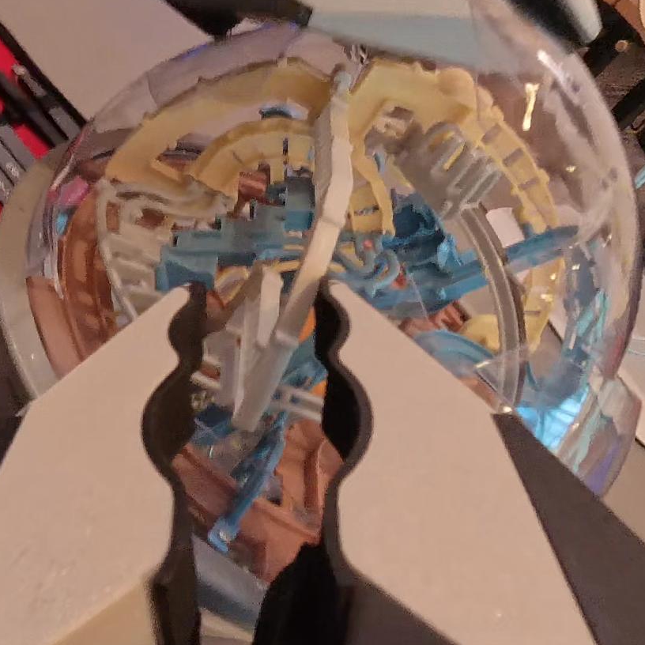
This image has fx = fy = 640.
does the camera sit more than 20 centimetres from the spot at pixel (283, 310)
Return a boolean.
False
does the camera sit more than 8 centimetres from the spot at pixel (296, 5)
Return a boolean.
True
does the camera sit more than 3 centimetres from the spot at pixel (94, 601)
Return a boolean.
True
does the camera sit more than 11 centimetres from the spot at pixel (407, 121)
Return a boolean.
True
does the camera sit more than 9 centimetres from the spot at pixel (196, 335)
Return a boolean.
True
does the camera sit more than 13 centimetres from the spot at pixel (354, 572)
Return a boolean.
False
